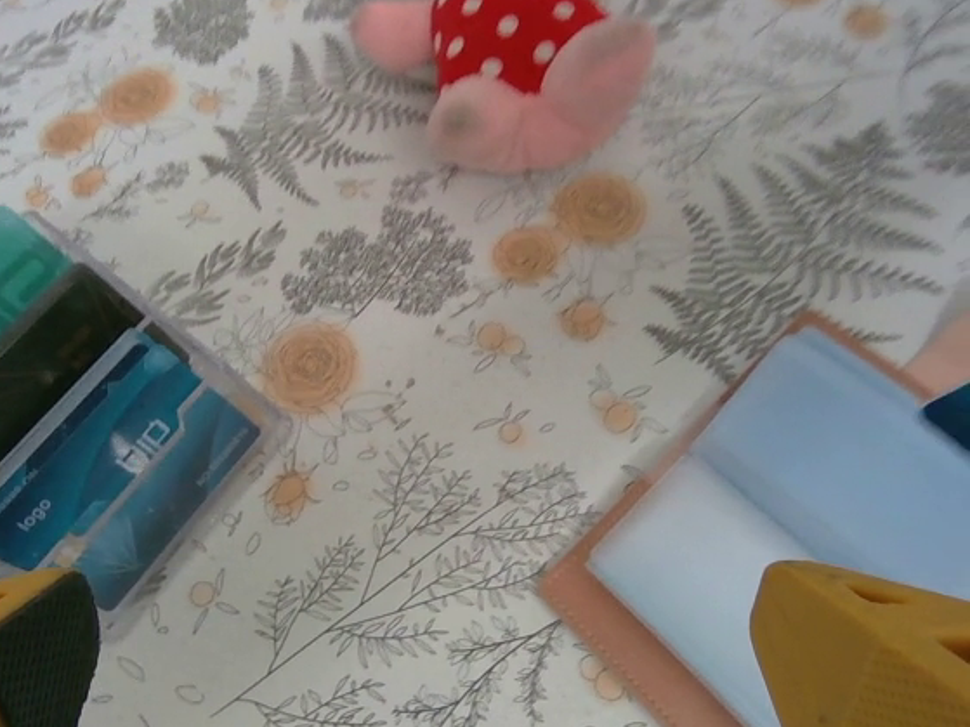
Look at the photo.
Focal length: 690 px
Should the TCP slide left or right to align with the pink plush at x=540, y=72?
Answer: Right
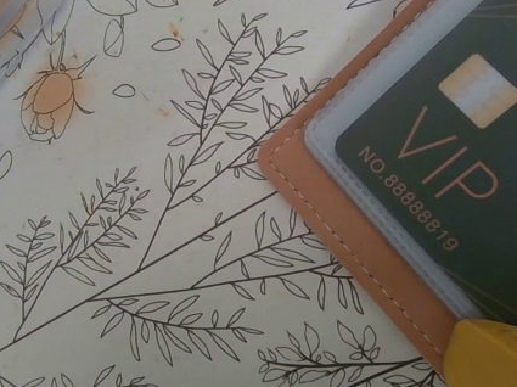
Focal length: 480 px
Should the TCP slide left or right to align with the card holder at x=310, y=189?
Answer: Right
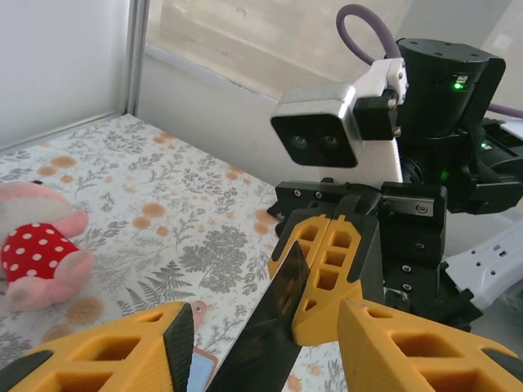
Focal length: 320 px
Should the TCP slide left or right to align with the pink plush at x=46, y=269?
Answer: Left
